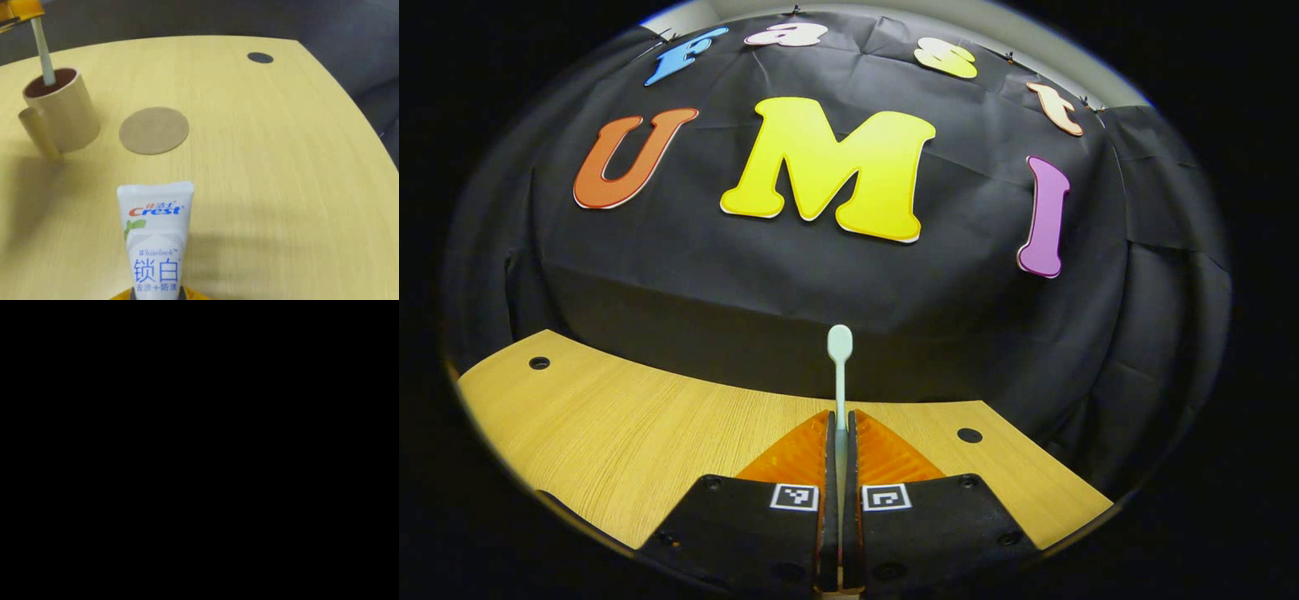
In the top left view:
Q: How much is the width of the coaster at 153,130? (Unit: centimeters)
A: 9.3 centimeters
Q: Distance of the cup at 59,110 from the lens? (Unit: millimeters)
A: 275 millimeters
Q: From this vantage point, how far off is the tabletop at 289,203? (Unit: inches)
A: 9.9 inches
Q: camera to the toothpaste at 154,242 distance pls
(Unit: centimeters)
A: 13.6 centimeters
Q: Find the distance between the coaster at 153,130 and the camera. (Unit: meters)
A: 0.335 meters
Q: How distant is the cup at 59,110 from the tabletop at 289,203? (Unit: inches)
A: 11.2 inches
